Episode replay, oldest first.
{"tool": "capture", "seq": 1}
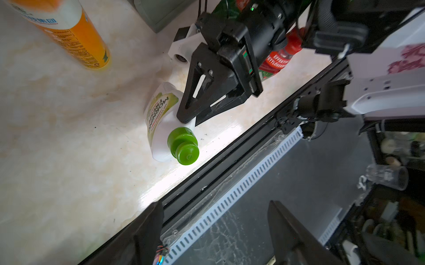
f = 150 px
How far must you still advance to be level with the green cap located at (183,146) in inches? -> 2.5 inches
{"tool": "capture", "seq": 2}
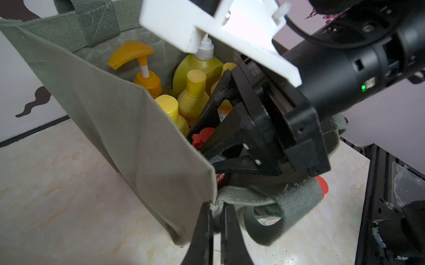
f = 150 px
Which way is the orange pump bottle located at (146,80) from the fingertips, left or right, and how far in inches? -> 3.6 inches to the left
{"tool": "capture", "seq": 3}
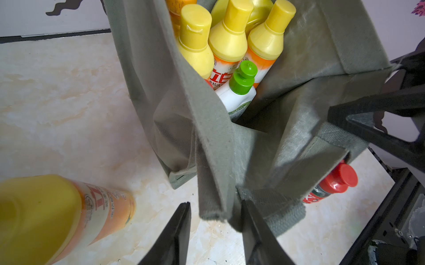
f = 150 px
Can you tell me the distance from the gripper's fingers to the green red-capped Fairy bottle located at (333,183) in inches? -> 5.2 inches
